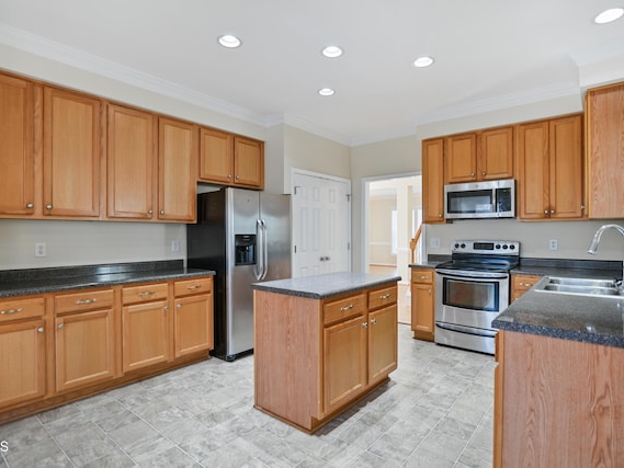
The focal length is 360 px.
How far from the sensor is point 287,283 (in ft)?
8.28

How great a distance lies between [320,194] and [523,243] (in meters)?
2.49

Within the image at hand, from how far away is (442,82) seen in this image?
3353 mm

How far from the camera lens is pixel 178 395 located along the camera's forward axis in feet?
9.15

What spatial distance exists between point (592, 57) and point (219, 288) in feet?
12.4

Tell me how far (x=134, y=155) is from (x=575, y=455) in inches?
140

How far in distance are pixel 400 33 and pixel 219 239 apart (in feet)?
7.76

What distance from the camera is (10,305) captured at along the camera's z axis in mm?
2388

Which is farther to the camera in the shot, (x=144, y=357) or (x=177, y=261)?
(x=177, y=261)

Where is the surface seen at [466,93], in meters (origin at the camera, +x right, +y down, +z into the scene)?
(1.59, -1.44, 3.62)

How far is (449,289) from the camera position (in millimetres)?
3807

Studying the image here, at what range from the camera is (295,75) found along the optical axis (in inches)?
127

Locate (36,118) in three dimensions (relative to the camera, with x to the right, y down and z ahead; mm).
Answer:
(-2044, -856, 2733)

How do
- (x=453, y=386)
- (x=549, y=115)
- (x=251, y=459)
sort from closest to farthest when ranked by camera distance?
(x=251, y=459)
(x=453, y=386)
(x=549, y=115)

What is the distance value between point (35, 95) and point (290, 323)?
2537 millimetres

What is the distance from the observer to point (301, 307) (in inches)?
87.6

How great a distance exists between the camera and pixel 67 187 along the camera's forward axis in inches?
113

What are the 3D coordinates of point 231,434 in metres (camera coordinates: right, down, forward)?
(-0.49, 1.23, 2.22)

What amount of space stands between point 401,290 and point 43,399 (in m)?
5.84

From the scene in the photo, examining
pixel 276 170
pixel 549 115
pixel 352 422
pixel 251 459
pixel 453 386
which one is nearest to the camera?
pixel 251 459

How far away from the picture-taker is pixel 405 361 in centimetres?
346

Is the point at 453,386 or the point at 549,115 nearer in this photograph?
the point at 453,386
